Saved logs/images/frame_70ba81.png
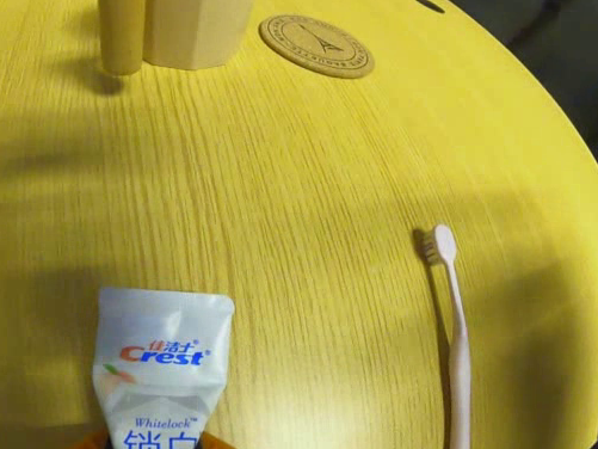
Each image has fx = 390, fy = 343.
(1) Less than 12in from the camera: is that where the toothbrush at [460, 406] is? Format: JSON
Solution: {"result": true}
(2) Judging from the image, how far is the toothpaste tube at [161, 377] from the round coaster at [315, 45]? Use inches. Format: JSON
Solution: {"result_in": 10.9}
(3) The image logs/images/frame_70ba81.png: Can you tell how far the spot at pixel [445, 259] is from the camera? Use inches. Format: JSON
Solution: {"result_in": 8.2}
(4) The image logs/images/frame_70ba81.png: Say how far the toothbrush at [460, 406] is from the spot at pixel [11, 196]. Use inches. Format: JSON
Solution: {"result_in": 10.5}
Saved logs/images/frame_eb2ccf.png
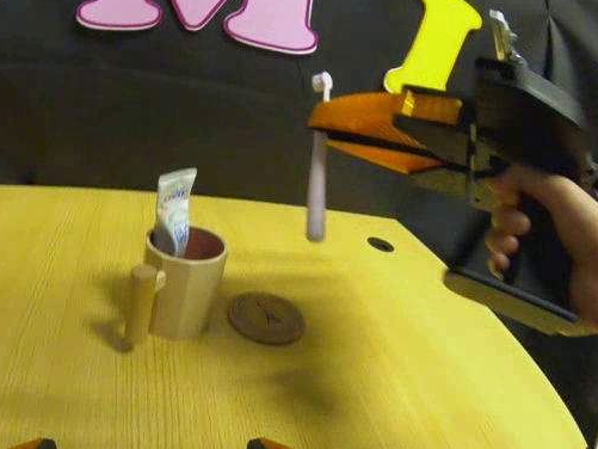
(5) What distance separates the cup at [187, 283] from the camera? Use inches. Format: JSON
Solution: {"result_in": 12.5}
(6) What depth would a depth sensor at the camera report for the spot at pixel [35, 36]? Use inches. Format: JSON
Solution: {"result_in": 15.3}
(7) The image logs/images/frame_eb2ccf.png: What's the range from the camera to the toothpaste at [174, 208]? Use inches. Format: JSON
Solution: {"result_in": 12.0}
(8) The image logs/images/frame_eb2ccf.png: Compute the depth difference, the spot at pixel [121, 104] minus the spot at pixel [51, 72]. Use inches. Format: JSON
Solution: {"result_in": 3.1}
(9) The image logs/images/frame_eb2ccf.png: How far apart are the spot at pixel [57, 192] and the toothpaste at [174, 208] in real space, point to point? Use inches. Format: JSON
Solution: {"result_in": 15.4}
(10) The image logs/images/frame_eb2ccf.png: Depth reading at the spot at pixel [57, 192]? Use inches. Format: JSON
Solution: {"result_in": 21.8}
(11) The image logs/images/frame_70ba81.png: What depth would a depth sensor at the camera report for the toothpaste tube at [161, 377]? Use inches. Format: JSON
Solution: {"result_in": 4.2}
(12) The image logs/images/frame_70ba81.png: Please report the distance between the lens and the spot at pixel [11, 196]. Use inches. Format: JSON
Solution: {"result_in": 5.6}
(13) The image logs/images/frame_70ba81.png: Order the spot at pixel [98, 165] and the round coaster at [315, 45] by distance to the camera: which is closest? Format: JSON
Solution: {"result": "spot at pixel [98, 165]"}
